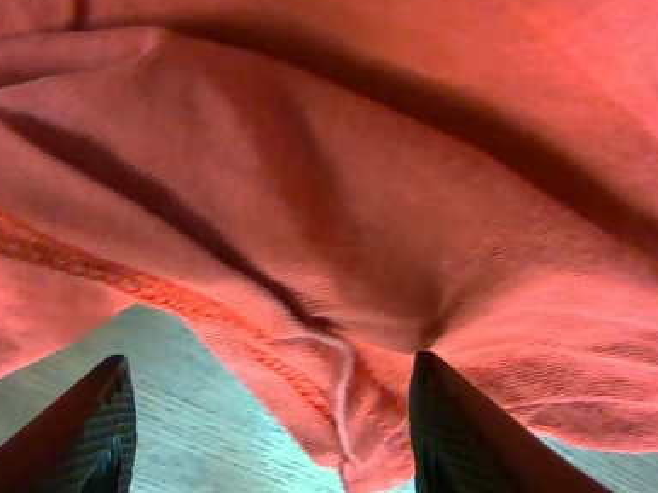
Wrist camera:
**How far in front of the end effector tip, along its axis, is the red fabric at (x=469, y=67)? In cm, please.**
Moving straight along its axis, the tool tip reaches the level of the red fabric at (x=469, y=67) after 1.1 cm.

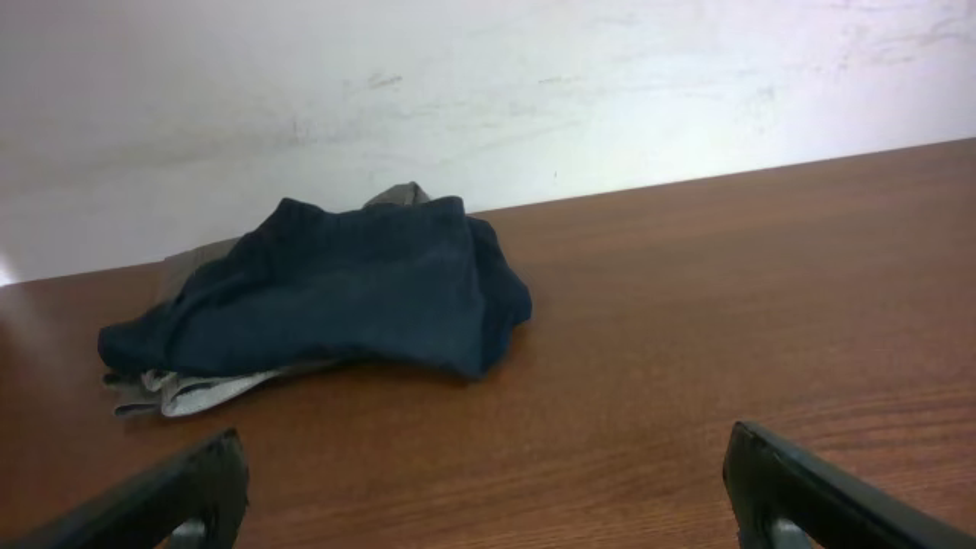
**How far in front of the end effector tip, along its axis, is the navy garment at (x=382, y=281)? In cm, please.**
Moving straight along its axis, the tool tip reaches the level of the navy garment at (x=382, y=281) after 29.0 cm.

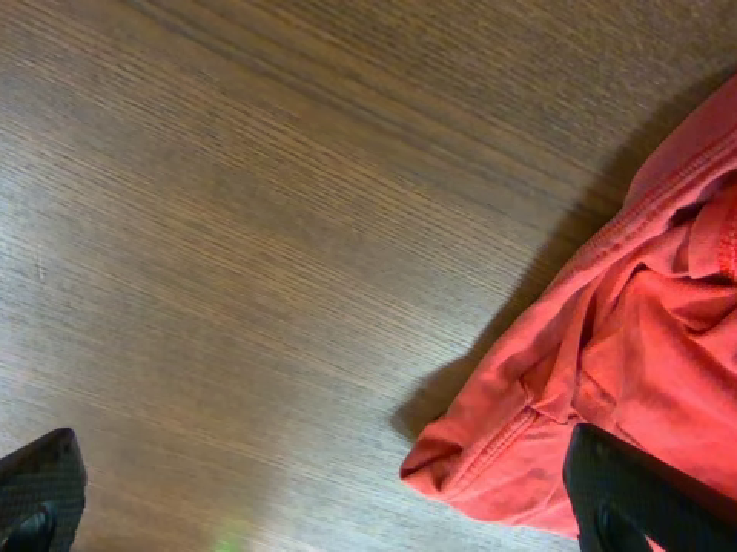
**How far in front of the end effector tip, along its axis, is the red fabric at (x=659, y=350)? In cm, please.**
Moving straight along its axis, the tool tip reaches the level of the red fabric at (x=659, y=350) after 9.7 cm.

